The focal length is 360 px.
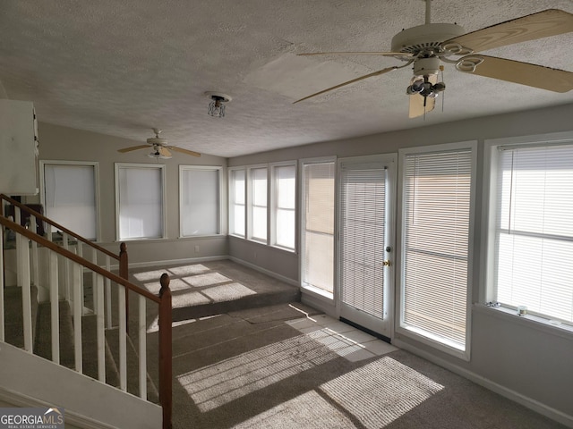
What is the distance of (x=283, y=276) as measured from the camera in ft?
20.1

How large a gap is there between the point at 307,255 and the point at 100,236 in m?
3.95

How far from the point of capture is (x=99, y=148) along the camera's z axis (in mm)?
6613

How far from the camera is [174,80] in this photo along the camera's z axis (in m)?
3.09

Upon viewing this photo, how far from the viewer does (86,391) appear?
6.96ft

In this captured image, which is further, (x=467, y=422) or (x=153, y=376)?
(x=153, y=376)

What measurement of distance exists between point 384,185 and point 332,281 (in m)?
1.68

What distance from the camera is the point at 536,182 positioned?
9.59 ft

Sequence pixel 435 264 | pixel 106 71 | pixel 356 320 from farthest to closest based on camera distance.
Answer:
1. pixel 356 320
2. pixel 435 264
3. pixel 106 71

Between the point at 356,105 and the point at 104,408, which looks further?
the point at 356,105

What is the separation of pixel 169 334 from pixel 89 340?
3.73 ft

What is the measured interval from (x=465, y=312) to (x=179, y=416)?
8.78ft

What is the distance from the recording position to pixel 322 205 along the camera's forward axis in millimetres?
5242

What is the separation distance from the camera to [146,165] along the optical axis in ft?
23.3

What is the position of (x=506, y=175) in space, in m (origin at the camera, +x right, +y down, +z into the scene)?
(1.91, -0.34, 3.12)

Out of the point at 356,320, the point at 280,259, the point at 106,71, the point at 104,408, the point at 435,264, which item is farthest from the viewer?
the point at 280,259

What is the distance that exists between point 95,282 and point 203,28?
178 cm

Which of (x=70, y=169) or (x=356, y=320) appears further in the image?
(x=70, y=169)

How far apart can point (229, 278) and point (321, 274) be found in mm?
1808

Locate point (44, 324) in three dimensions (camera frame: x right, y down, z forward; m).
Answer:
(-1.94, 0.89, 2.88)

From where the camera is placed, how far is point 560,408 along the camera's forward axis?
2.77m

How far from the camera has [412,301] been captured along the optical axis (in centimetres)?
395

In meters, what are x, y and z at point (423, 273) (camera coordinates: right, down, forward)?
(1.45, 0.62, 3.81)
